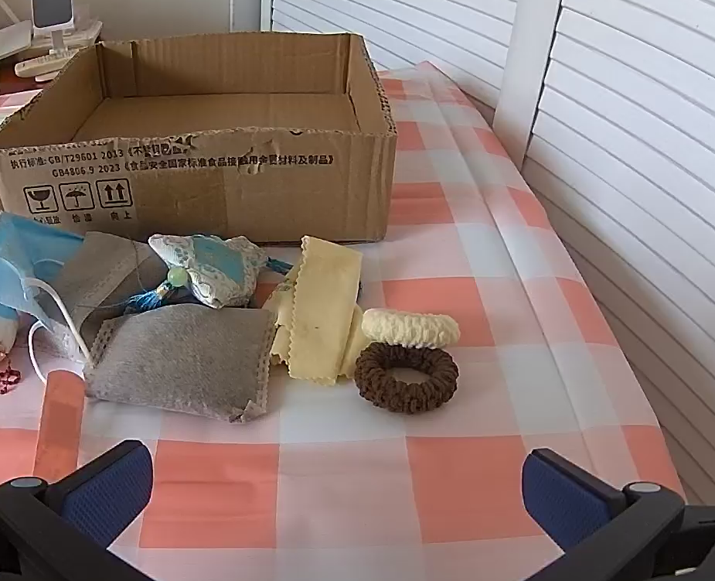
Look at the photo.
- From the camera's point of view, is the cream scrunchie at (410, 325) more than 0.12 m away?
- yes
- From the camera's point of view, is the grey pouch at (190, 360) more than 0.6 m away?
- no
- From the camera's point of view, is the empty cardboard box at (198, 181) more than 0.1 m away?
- yes
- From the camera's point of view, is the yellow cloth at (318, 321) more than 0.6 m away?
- no
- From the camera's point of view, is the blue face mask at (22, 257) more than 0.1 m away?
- yes
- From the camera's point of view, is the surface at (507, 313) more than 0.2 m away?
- yes
